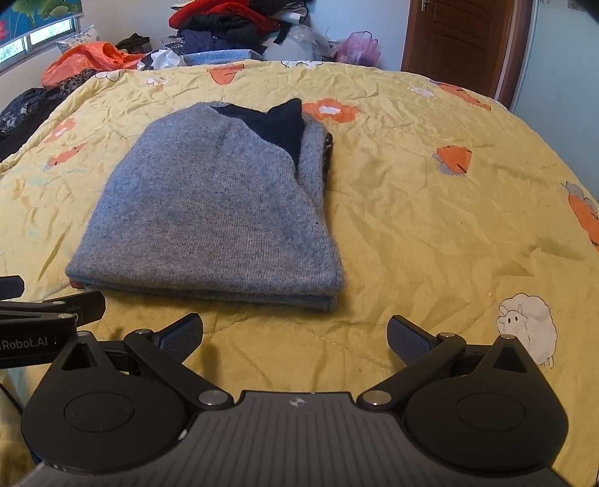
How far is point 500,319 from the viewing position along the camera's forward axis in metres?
0.160

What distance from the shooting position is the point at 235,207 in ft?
0.667

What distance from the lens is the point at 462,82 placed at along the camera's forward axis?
1750mm

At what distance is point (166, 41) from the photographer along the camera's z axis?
1.267m

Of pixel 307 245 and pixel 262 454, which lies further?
pixel 307 245

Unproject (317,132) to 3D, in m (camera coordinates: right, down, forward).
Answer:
(0.021, -0.109, 0.243)

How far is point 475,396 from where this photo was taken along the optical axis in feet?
0.162

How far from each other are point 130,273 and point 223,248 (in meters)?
0.065

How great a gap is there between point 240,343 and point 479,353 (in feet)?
0.413

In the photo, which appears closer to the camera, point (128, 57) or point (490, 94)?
point (128, 57)

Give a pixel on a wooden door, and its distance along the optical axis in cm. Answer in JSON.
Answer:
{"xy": [456, 38], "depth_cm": 147.4}

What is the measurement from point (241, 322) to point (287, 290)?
3.6cm

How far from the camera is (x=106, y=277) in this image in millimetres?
161

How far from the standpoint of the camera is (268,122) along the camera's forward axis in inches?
10.52

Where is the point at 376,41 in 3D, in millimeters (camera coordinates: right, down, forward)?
(599, -1542, 1573)

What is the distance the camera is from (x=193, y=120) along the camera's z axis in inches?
10.09

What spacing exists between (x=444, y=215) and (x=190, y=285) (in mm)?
219

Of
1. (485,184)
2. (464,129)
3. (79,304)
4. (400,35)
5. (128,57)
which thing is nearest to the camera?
(79,304)
